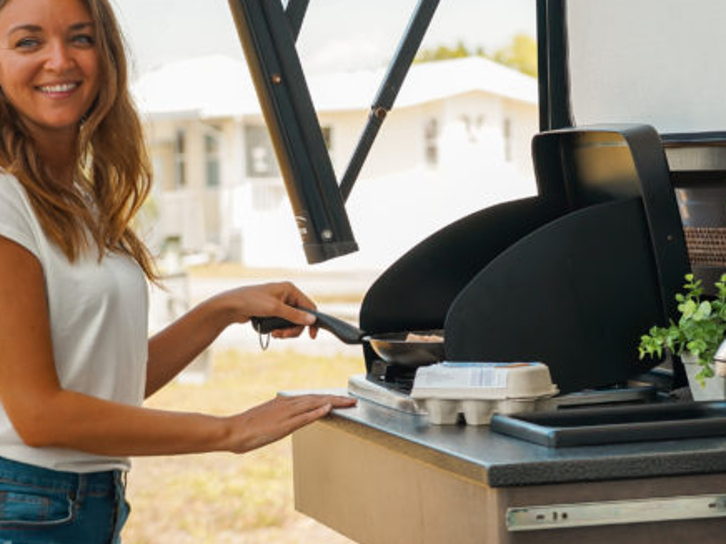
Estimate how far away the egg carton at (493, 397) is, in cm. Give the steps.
Edge pixels: (410, 393), (555, 395)
Real size ≈ 18.8 cm
Size in the image = √((555 − 410)² + (395 − 393)²) = 145 px
Focal length ≈ 1820 px
Distance from the camera = focal length × real size / size in the image = 1820 × 18.8 / 145 = 236.0 cm
